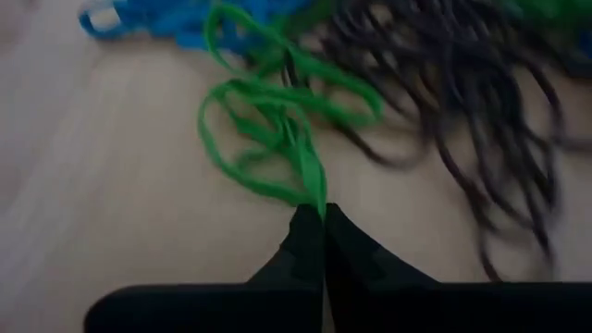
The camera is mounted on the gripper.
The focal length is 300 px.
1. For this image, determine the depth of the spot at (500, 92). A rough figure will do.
Approx. 125 millimeters.
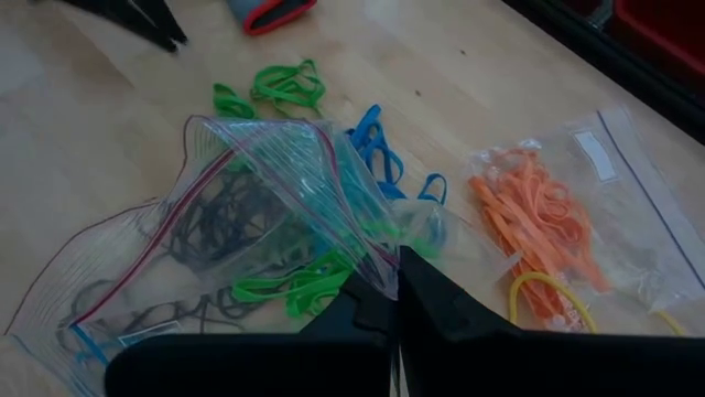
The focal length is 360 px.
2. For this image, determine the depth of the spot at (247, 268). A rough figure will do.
Approx. 259 millimeters.
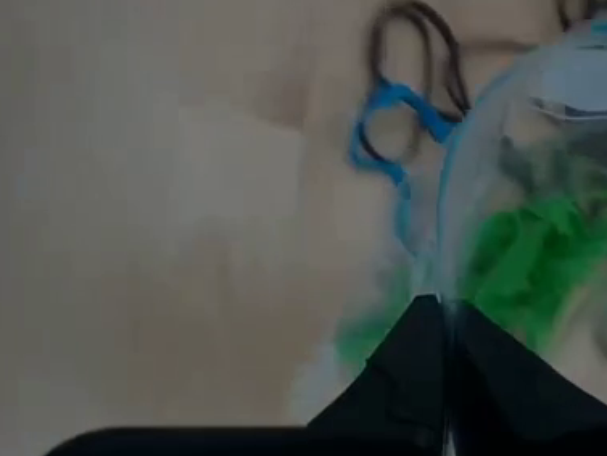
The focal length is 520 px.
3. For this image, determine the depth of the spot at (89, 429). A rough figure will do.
Approx. 167 millimeters.
